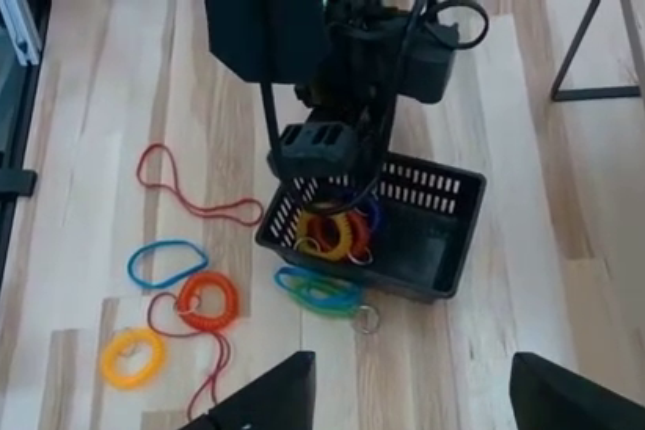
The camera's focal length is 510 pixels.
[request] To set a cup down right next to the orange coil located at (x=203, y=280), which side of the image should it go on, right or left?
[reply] left
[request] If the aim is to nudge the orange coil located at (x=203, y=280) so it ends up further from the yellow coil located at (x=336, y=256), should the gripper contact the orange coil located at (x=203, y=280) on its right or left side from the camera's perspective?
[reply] right
